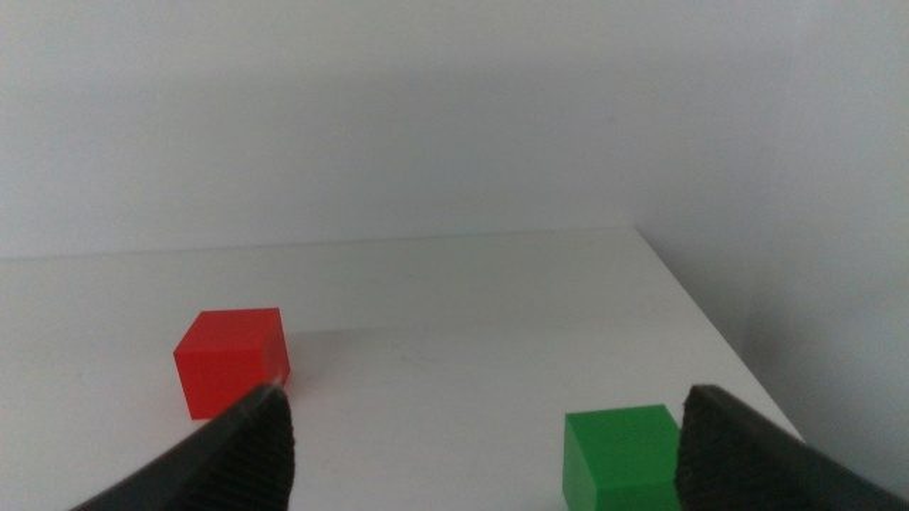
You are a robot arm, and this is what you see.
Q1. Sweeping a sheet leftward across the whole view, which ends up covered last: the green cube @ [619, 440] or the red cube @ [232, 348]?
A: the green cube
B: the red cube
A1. B: the red cube

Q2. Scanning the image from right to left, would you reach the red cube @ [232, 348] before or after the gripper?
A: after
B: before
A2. A: after

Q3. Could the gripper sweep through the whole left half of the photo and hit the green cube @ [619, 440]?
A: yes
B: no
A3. B: no

